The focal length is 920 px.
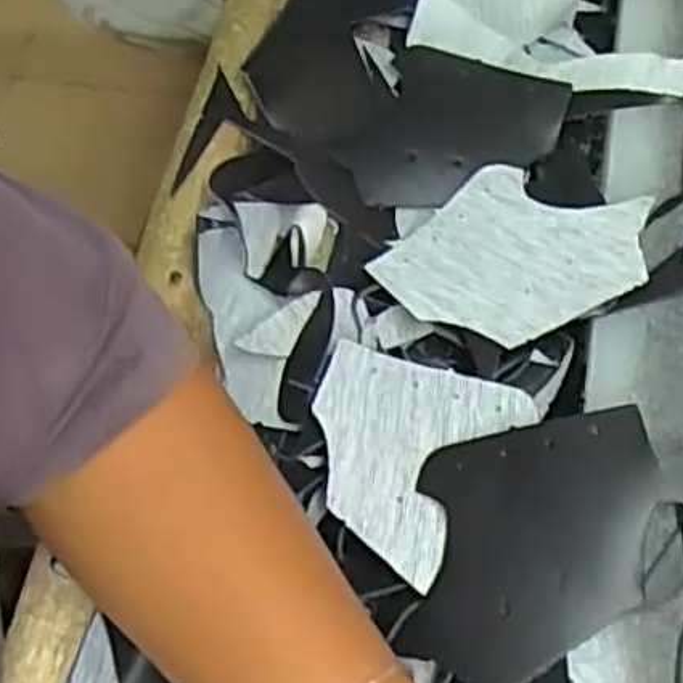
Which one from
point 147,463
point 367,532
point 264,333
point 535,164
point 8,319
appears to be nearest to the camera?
point 8,319

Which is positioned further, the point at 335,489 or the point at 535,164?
the point at 535,164

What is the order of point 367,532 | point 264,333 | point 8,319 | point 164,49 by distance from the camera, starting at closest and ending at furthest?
point 8,319, point 367,532, point 264,333, point 164,49

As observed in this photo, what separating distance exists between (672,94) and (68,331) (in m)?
0.353

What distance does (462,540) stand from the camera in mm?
406

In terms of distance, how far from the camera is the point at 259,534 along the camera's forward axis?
1.088ft

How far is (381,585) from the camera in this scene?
407mm

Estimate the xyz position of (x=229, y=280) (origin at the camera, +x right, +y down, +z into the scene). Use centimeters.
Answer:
(-5.8, -3.1, 47.6)

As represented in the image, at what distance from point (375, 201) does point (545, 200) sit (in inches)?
3.68

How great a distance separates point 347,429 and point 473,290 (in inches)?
3.94

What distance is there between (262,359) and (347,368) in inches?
1.81

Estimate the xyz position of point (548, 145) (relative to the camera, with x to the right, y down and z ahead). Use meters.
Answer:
(0.120, -0.113, 0.524)

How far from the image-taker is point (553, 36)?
556 mm

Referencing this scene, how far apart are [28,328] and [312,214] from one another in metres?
0.224

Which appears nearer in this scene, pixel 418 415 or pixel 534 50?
pixel 418 415

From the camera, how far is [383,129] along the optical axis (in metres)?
0.518

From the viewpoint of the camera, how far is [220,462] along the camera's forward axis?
1.113 feet

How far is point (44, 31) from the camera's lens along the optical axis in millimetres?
1716

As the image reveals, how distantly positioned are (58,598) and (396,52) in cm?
34.6

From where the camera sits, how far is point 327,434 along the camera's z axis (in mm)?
427

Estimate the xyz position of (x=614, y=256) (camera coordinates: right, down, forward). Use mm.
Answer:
(139, -43, 461)

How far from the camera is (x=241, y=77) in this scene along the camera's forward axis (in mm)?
496

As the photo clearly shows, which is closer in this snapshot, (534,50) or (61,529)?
(61,529)
